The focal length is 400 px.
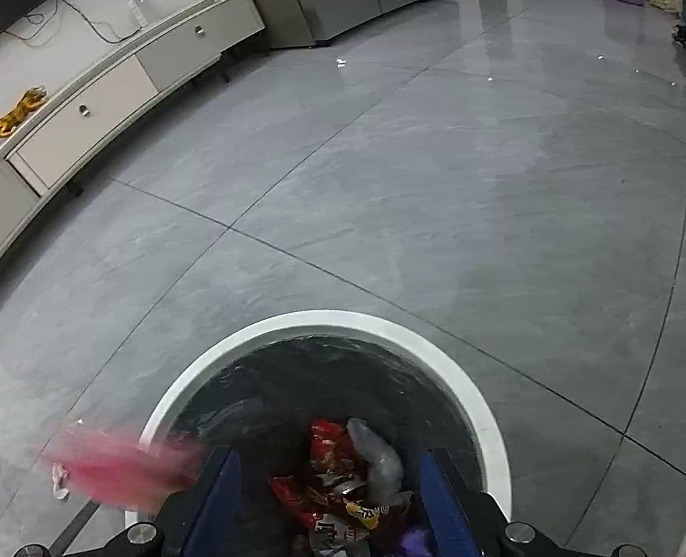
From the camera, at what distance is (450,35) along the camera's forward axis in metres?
1.33

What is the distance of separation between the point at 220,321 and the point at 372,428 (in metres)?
0.40

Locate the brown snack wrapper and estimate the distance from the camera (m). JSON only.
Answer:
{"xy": [338, 503], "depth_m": 0.324}

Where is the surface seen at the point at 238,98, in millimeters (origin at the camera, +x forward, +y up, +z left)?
(1371, 693, 376)

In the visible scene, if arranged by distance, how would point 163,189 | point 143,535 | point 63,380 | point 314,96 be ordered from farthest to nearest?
point 314,96 → point 163,189 → point 63,380 → point 143,535

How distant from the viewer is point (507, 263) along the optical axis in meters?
0.58

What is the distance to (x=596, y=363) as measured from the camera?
44.6 cm

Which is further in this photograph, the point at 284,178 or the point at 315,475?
the point at 284,178

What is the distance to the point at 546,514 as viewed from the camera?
0.35 m

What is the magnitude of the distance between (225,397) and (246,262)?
0.48 metres

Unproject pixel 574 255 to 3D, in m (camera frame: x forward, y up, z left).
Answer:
(0.562, 0.051, -0.366)

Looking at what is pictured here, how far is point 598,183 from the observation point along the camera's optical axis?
651 millimetres

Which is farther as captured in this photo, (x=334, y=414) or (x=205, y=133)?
(x=205, y=133)

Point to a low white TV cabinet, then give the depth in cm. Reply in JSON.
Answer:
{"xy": [96, 103], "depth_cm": 118.4}

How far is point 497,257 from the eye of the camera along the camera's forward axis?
0.60 meters

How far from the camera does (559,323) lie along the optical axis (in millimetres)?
499

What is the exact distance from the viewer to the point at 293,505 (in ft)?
1.07

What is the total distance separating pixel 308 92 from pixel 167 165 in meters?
0.51

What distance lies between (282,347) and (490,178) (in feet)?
1.96
